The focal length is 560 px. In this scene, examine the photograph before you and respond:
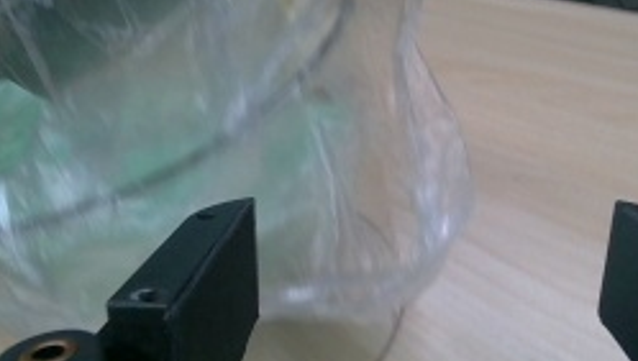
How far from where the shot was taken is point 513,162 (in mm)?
316

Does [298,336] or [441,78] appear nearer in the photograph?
[298,336]

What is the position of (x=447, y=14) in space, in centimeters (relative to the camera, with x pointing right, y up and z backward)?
(10.5, 13.5, -44.8)

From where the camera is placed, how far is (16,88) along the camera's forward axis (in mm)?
235

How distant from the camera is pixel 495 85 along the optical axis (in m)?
0.368

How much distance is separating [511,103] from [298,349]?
8.06 inches

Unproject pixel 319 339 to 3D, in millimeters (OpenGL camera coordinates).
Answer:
(1, -78, -271)

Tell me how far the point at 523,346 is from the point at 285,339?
0.114m

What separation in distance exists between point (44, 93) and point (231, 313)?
0.190 meters

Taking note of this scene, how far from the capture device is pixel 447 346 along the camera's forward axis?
0.248m

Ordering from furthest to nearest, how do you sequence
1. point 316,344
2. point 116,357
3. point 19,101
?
1. point 316,344
2. point 19,101
3. point 116,357

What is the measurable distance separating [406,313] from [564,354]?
0.075 m

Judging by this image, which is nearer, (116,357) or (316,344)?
(116,357)

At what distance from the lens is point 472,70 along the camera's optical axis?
1.269ft

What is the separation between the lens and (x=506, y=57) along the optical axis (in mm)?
388

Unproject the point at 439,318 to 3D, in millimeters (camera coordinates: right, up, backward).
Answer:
(58, -66, -260)

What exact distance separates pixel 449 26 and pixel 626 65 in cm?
13.8

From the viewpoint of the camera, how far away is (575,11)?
1.329ft

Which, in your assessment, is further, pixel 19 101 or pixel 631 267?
pixel 19 101

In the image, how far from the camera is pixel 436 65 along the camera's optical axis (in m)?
0.403

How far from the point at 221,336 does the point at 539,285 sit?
0.213m

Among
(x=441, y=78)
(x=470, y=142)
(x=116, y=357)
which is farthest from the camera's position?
(x=441, y=78)

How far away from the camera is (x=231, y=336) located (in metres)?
0.088
